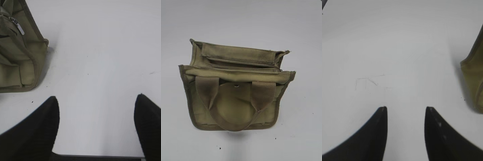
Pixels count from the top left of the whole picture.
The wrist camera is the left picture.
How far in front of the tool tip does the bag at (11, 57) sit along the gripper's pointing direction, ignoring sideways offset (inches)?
About 8.7 inches

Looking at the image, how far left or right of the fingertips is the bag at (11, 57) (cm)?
16.7 centimeters to the left

